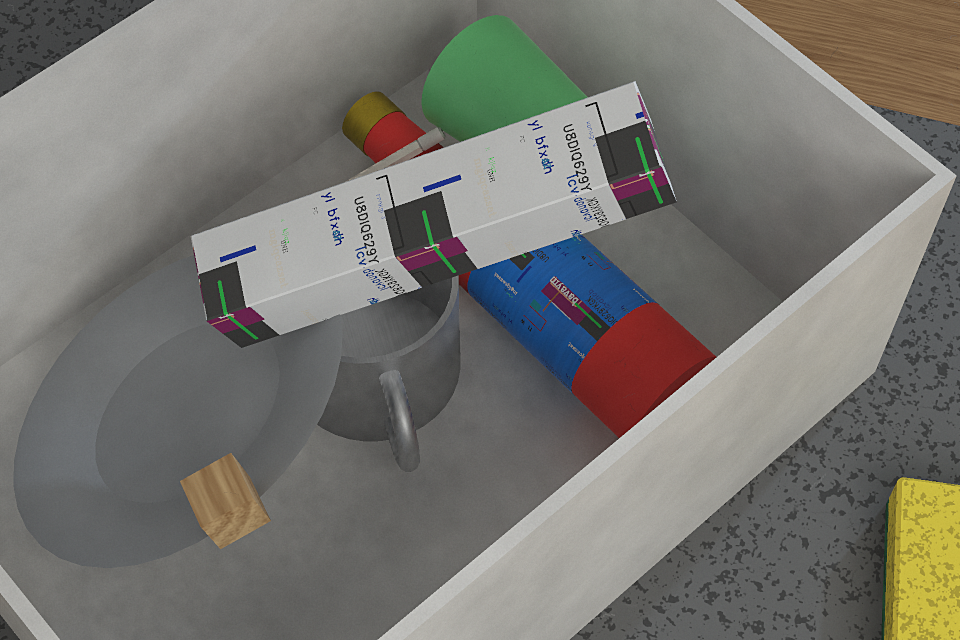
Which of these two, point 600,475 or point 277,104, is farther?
point 277,104

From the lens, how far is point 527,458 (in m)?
0.824

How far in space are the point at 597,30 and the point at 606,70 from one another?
25 millimetres

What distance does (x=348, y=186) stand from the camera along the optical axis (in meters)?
0.719

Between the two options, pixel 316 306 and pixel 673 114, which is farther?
pixel 673 114

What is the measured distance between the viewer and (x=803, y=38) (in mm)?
1877

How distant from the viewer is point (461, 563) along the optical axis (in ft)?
2.614

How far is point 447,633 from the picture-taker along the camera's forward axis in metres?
0.637

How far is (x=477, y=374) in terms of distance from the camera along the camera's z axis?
33.39 inches

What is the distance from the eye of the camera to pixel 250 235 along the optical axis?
72.4 cm

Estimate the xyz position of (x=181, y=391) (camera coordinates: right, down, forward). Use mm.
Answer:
(-136, 33, 774)

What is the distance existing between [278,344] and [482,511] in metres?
0.131

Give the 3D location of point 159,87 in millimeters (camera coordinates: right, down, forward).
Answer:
(-149, -108, 789)

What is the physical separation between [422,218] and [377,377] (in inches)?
3.94

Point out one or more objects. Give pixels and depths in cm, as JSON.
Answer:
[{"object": "plate", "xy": [160, 420], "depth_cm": 76.8}]

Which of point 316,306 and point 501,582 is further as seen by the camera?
point 316,306

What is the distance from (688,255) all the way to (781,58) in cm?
16.5

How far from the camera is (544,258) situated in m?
0.812
